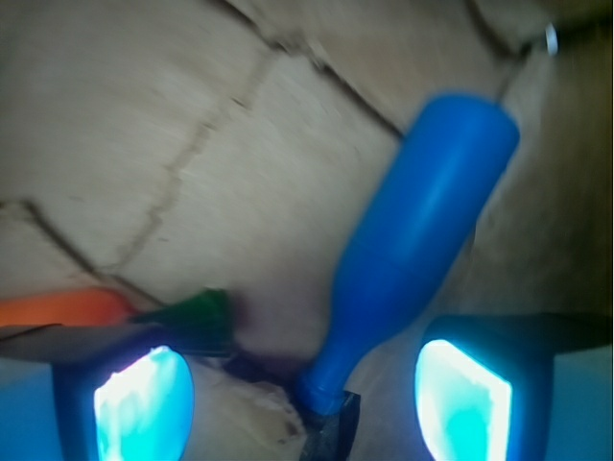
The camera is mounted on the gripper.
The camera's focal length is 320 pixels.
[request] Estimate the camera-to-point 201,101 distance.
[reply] About 0.112 metres
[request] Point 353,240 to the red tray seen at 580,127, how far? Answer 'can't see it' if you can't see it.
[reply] can't see it
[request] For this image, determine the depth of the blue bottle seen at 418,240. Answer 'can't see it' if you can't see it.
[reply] About 0.093 metres
